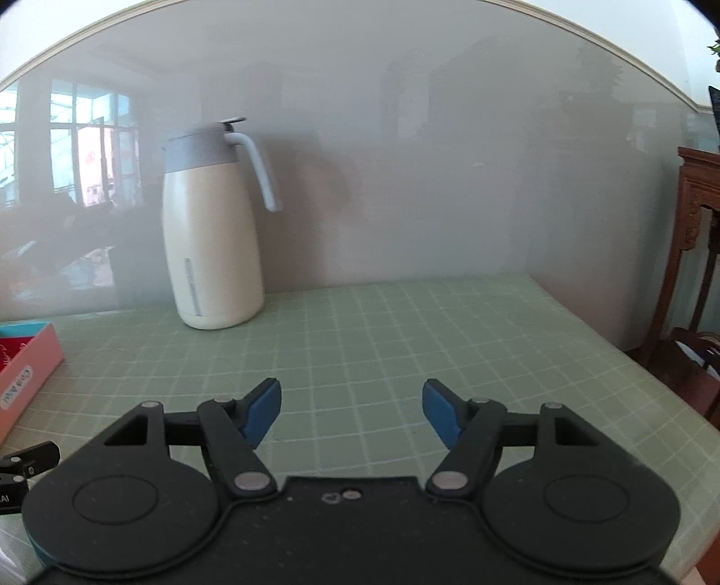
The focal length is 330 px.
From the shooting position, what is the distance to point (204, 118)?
42.4 centimetres

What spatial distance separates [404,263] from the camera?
558 millimetres

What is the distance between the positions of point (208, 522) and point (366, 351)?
33.3 centimetres

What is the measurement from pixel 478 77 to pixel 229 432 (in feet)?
1.985

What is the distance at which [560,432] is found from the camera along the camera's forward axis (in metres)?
0.075

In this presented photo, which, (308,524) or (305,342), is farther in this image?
(305,342)

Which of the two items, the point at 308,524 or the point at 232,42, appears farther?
the point at 232,42

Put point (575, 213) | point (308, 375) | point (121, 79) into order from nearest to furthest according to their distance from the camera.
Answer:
1. point (308, 375)
2. point (121, 79)
3. point (575, 213)

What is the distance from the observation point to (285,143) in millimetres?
459

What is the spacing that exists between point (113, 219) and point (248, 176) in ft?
0.873

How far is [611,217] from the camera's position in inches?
22.59

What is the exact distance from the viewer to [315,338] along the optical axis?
40.1 centimetres

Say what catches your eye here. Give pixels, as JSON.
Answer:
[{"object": "box", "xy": [27, 364]}]

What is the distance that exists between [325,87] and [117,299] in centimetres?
51.6

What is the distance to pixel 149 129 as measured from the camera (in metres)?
0.413

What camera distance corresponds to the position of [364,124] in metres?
0.463

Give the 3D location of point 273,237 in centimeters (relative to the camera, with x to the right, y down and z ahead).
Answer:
(-12.6, -10.9, 51.4)

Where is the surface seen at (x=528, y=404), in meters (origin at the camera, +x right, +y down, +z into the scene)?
(0.162, 0.090, 0.273)
